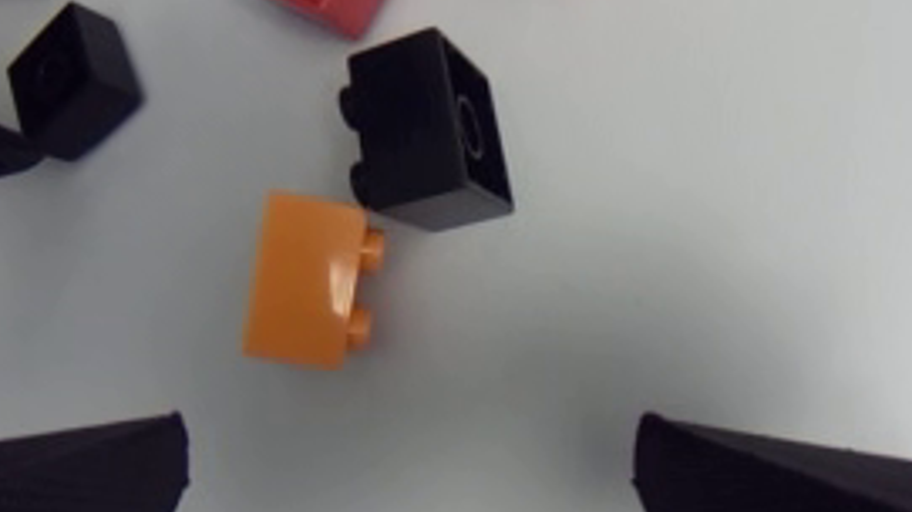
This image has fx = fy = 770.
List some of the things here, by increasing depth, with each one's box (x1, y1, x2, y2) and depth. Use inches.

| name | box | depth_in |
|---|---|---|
| black toy brick | [340, 30, 515, 229] | 5.4 |
| orange toy brick | [242, 192, 384, 371] | 5.6 |
| black toy brick | [10, 3, 145, 162] | 7.5 |

